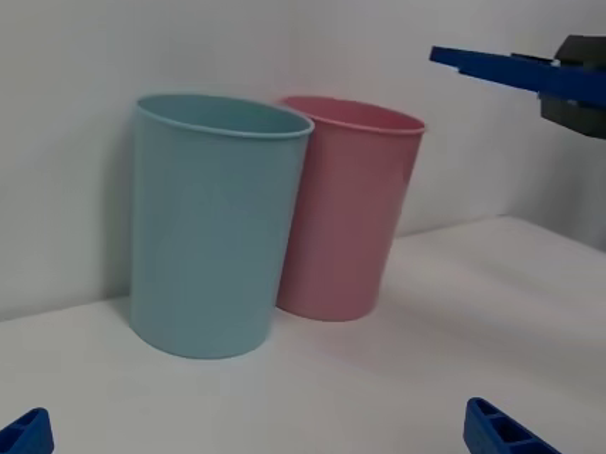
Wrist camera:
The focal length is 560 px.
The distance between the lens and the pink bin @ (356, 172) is 0.543 metres.
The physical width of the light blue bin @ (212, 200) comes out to 0.138 metres.
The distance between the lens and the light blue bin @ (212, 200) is 0.452 metres.
